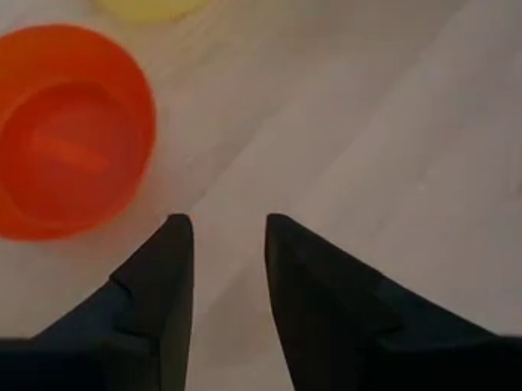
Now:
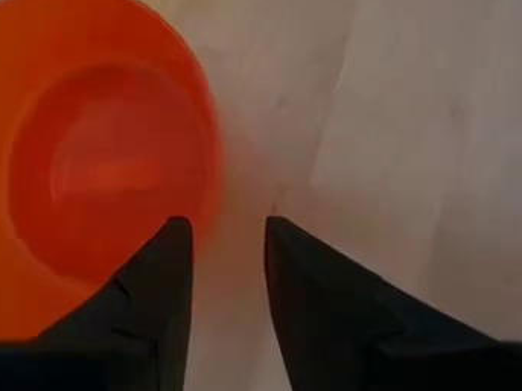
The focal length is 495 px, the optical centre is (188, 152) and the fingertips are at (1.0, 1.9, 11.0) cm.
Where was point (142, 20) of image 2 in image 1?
[131, 72]
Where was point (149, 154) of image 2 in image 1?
[100, 155]
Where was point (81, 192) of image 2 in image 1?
[46, 160]
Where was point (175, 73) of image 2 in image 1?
[138, 111]
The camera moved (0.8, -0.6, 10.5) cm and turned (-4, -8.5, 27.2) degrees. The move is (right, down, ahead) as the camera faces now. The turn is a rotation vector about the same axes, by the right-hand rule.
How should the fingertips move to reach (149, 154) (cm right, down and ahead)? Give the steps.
In image 1: (100, 155)
Lens distortion: small
With the camera's turn undone = (100, 155) rotated by (4, 8.5, -27.2) degrees = (175, 144)
Parallax in x = 175 - 149 = 26 px
Pixels from centre = 175 - 188 = -13 px
Depth = (focal length × move right - pixels from centre × move ahead) / parallax = (495 × 0.8 - (-13) × 10.5) / 26 = (396 - (-136.5)) / 26 = 532.5 / 26 = 20.5 cm
Right of the camera = (x - centre x) × depth / focal length = (149 - 188) × 20.5 / 495 = -1.6 cm
Down from the camera = (y - centre y) × depth / focal length = (154 - 152) × 20.5 / 495 = 0.1 cm
Offset = (right, down, depth) - fingertips = (-1.6, 0.1, 20.5) - (1.0, 1.9, 11.0) = (-2.6, -1.8, 9.5) cm
Is that point where the fingertips would close? no
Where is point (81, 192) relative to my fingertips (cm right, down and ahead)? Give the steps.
In image 1: (46, 160)
Lens distortion: small
With the camera's turn undone = (46, 160) rotated by (4, 8.5, -27.2) degrees = (131, 172)
Parallax in x = 131 - 81 = 50 px
Pixels from centre = 131 - 188 = -57 px
Depth = (focal length × move right - pixels from centre × move ahead) / parallax = (495 × 0.8 - (-57) × 10.5) / 50 = (396 - (-598.5)) / 50 = 994.5 / 50 = 19.9 cm
Right of the camera = (x - centre x) × depth / focal length = (81 - 188) × 19.9 / 495 = -4.3 cm
Down from the camera = (y - centre y) × depth / focal length = (192 - 152) × 19.9 / 495 = 1.6 cm
Offset = (right, down, depth) - fingertips = (-4.3, 1.6, 19.9) - (1.0, 1.9, 11.0) = (-5.3, -0.3, 8.9) cm
Is that point where the fingertips would close? no
